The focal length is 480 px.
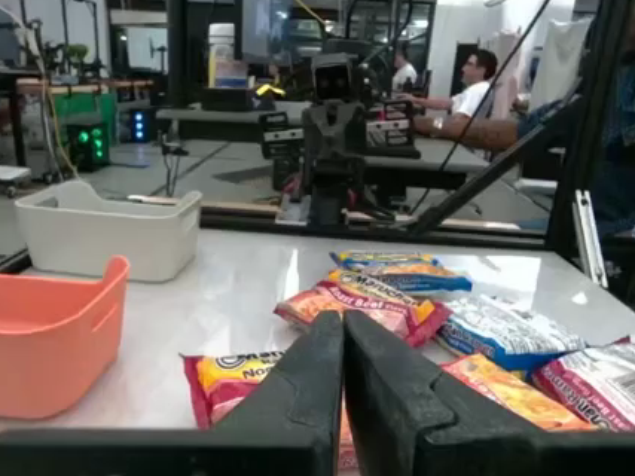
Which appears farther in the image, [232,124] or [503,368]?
[232,124]

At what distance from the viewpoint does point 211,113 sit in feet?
3.698

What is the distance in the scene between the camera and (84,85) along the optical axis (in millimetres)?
4843

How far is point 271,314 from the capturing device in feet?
1.646

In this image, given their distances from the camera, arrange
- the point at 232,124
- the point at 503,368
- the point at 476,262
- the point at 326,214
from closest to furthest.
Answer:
the point at 503,368
the point at 476,262
the point at 326,214
the point at 232,124

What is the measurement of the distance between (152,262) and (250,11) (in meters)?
0.699

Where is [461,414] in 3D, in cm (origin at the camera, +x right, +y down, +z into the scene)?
(1.8, 2.2, 6.1)

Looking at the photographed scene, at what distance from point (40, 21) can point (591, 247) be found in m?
5.097

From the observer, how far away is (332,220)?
757mm

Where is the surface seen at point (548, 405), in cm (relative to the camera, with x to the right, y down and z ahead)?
(15.5, 11.3, 32.7)

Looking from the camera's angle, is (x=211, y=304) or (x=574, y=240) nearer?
(x=211, y=304)

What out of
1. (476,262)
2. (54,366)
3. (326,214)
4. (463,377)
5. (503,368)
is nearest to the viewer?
(54,366)

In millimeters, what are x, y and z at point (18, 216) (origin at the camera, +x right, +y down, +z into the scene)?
(-344, -25, 537)

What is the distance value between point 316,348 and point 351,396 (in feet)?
0.045

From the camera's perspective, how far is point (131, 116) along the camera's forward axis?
5.414 metres

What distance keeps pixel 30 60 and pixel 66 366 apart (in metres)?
5.011

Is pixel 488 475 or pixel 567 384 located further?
pixel 567 384

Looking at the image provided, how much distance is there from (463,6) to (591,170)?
391.5 cm

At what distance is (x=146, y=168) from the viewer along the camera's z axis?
16.229 ft

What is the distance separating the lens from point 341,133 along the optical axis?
0.546m

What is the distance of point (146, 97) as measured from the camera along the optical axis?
17.542ft

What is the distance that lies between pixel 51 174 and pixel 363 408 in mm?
4877

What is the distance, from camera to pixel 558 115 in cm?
70.1
